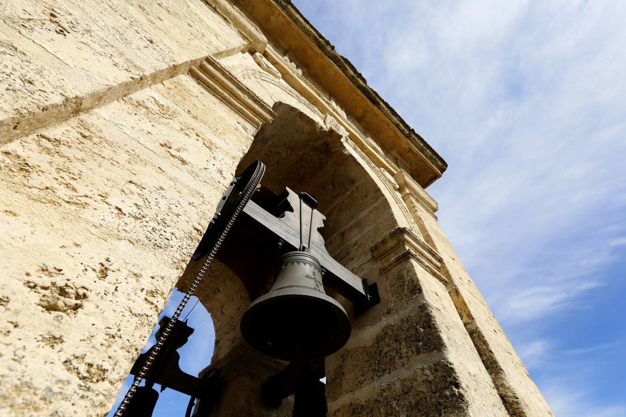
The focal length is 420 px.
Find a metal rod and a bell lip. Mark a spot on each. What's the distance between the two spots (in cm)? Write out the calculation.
Metal rod: at (301, 225), depth ≈ 313.1 cm
Bell lip: at (295, 294), depth ≈ 236.1 cm
Difference across the image ≈ 35.5 cm
Depth difference = 313.1 - 236.1 = 77.0 cm
Distance = sqrt(difference across the image^2 + depth difference^2) = sqrt(35.5^2 + 77.0^2) = 84.8 cm
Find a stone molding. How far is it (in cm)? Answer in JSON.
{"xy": [232, 92], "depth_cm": 290.8}
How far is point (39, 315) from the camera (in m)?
1.312
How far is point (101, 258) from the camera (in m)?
1.520
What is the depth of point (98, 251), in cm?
153.0
